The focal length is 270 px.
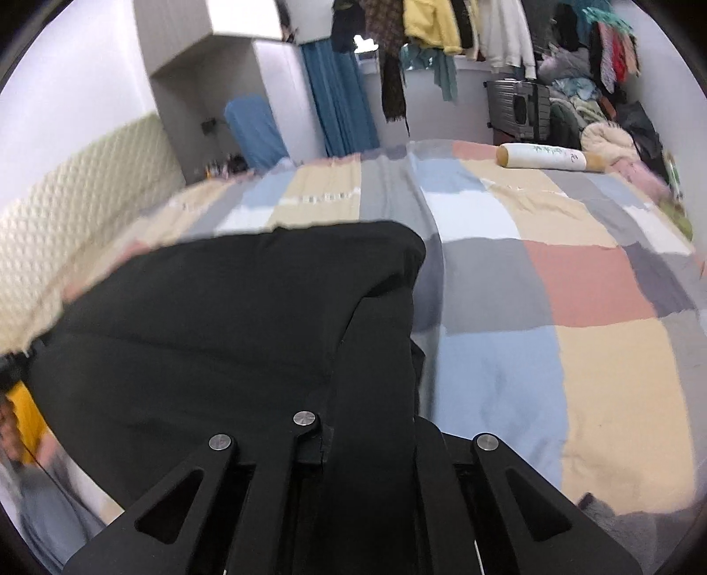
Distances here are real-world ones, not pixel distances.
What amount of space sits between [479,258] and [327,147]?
1.986 metres

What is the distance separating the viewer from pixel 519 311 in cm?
27.8

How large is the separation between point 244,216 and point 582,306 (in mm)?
742

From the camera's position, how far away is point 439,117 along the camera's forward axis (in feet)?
5.671

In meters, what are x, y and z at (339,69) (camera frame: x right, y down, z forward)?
(-0.085, -1.666, 1.492)

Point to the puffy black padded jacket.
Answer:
[230, 327]

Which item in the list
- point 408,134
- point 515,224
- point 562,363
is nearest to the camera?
point 562,363

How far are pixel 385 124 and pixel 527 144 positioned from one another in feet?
5.282

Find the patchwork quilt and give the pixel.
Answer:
(587, 283)

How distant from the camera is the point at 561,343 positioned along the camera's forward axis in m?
0.232

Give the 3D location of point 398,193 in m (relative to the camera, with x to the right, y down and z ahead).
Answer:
(0.101, -0.216, 0.548)

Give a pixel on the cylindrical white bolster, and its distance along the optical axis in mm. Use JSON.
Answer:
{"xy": [548, 157], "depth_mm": 538}

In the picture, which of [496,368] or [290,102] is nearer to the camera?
[496,368]

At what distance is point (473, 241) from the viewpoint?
0.384 m

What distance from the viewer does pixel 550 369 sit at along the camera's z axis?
216 millimetres

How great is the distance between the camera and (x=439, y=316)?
296 millimetres

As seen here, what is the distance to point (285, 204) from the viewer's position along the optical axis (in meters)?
0.661

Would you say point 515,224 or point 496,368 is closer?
point 496,368

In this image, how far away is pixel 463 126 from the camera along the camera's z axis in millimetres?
1737

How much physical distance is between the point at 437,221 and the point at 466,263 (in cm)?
12.0
